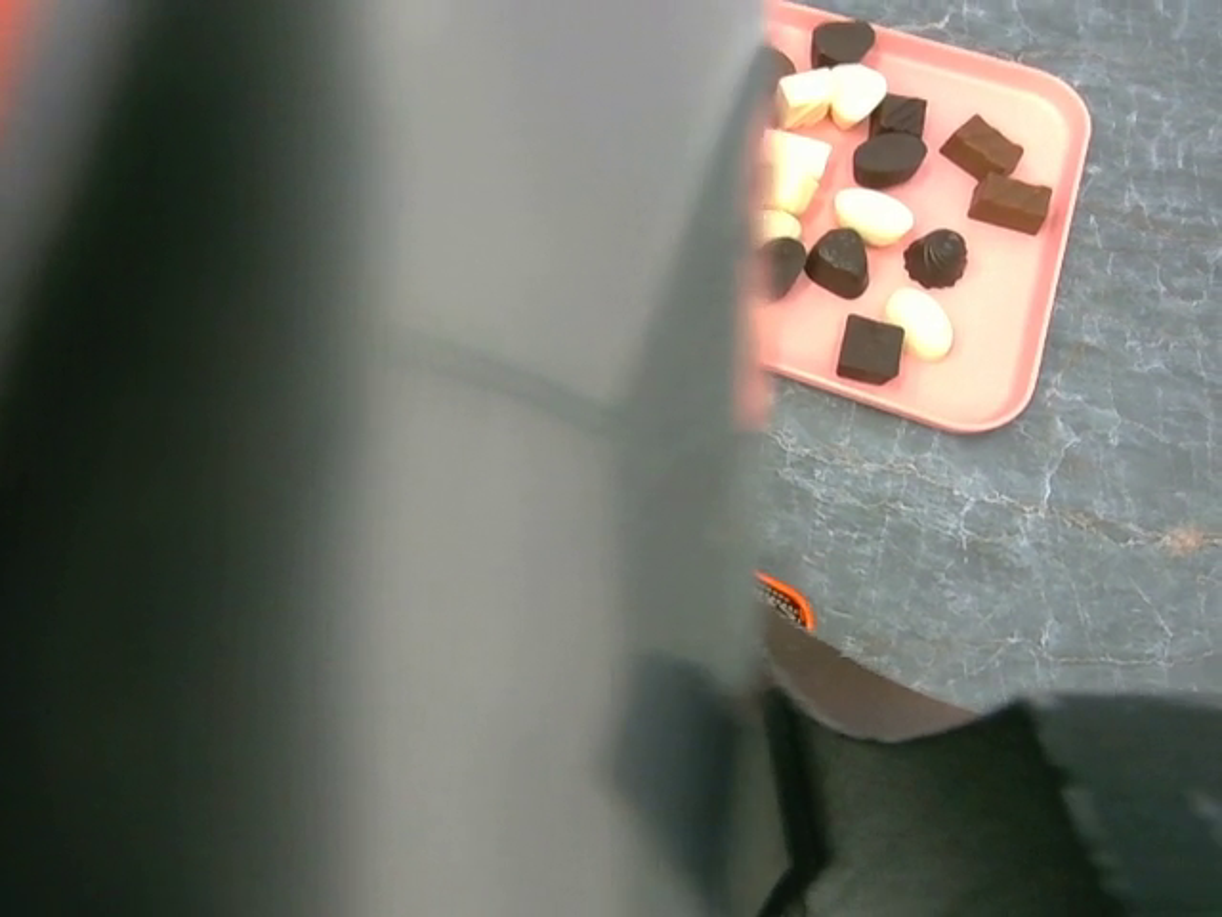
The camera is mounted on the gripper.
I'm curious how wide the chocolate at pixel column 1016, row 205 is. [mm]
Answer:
roughly 24mm
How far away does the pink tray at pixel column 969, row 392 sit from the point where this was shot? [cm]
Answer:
Roughly 35.1cm from the viewpoint.
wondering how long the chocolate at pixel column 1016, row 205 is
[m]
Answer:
About 0.035m, I think.
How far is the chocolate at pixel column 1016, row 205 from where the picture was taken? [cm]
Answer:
36.9cm or so.
